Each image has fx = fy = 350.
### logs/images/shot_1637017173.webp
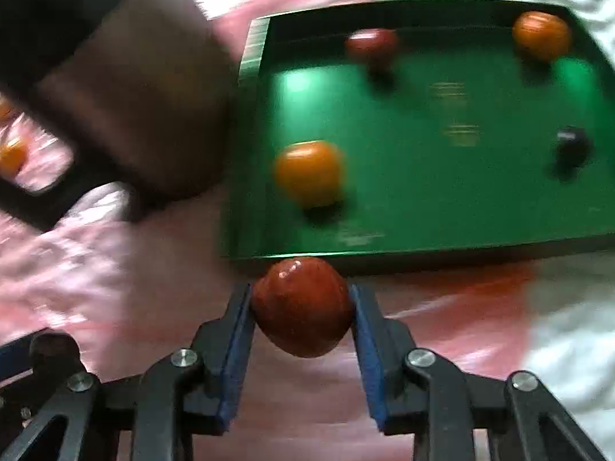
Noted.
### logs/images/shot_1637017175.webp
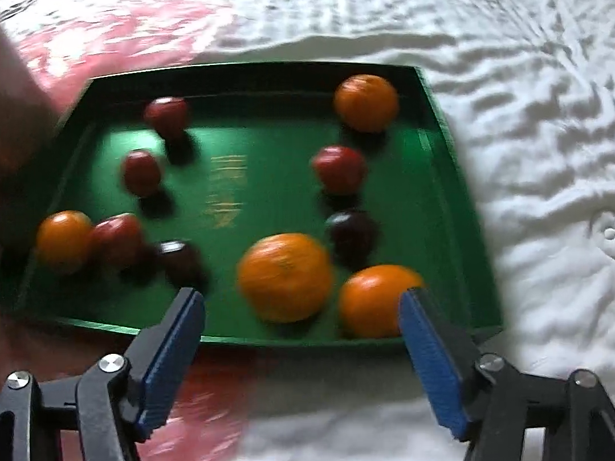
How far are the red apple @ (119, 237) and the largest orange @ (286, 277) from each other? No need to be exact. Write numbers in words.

ten centimetres

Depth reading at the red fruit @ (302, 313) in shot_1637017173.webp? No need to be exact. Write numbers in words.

ten centimetres

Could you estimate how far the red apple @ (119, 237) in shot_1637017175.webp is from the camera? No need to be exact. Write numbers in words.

eighteen centimetres

